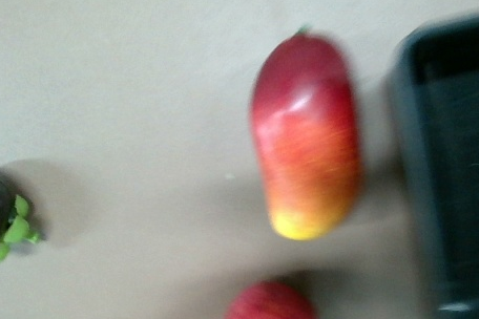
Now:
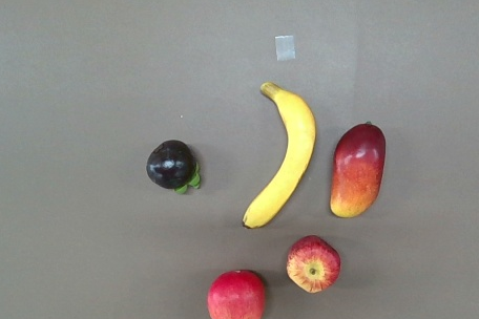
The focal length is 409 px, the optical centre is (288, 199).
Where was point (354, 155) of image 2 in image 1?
[287, 110]
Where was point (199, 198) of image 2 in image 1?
[46, 258]
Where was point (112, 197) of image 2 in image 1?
out of view
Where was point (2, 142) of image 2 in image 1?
out of view
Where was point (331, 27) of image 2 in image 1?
out of view
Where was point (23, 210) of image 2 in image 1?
out of view
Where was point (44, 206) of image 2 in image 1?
out of view
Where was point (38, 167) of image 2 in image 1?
out of view
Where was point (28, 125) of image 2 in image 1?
out of view
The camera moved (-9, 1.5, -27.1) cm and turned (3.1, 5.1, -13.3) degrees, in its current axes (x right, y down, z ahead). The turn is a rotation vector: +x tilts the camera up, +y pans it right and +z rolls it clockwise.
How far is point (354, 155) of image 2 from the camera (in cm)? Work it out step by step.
Match in image 1: (287, 110)
Lens distortion: small
Without the rotation = (287, 110) rotated by (-3.1, -5.1, 13.3) degrees = (269, 131)
Disparity in x = 269 - 354 = -85 px
Pixels from centre = 269 - 288 = -19 px
Depth = (focal length × move right - pixels from centre × move ahead) / disparity = (409 × (-9) - (-19) × (-27.1)) / (-85) = (-3681 - 514.9) / (-85) = -4195.9 / (-85) = 49.4 cm
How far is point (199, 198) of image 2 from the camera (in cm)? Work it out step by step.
Match in image 1: (46, 258)
Lens distortion: small
Without the rotation = (46, 258) rotated by (-3.1, -5.1, 13.3) degrees = (-18, 219)
Disparity in x = -18 - 199 = -217 px
Pixels from centre = -18 - 288 = -306 px
Depth = (focal length × move right - pixels from centre × move ahead) / disparity = (409 × (-9) - (-306) × (-27.1)) / (-217) = (-3681 - 8292.6) / (-217) = -11973.6 / (-217) = 55.2 cm
